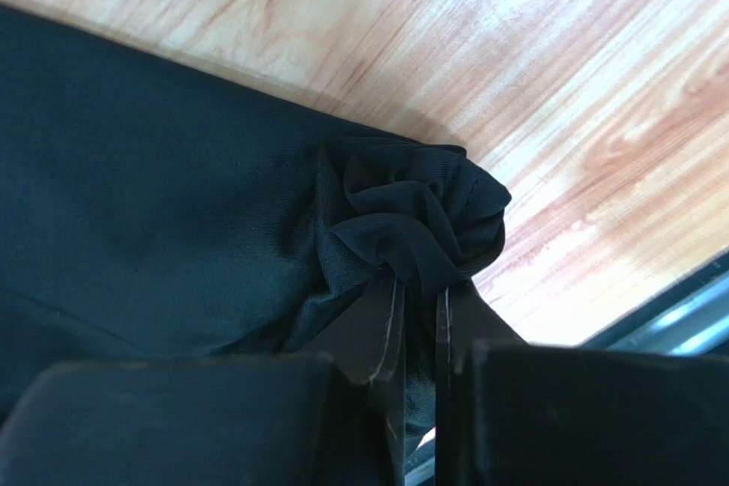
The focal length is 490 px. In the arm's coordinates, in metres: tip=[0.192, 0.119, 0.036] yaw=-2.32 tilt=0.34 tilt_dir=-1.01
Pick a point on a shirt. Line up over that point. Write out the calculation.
Shirt: pixel (420, 210)
Where the gripper would land: (412, 225)
Offset right in the picture: about 0.002 m
Offset up in the picture: about 0.020 m
Picture right, in the arm's axes = (cos(yaw), sin(yaw)) = (cos(-2.32), sin(-2.32)) = (-0.681, -0.732)
Picture up, in the arm's axes = (-sin(yaw), cos(yaw)) = (0.732, -0.681)
Move = offset right * picture right + offset up * picture up = 0.002 * (-0.681, -0.732) + 0.020 * (0.732, -0.681) = (0.013, -0.015) m
Goal = tip + move = (0.192, 0.119) + (0.013, -0.015) = (0.205, 0.104) m
Length of the move = sqrt(0.013^2 + (-0.015)^2) = 0.01985 m
Lined up already (within 0.02 m)? 0.01985 < 0.02, so yes
